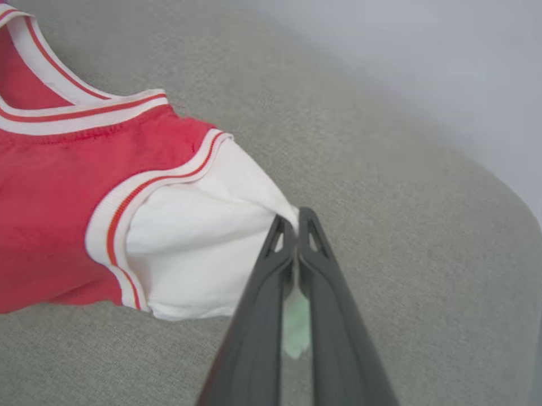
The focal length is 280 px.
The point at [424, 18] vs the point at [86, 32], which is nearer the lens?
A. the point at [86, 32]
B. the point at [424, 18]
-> A
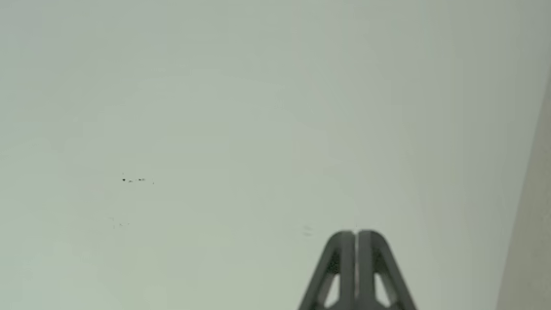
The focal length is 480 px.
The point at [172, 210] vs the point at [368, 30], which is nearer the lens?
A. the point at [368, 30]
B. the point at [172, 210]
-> A
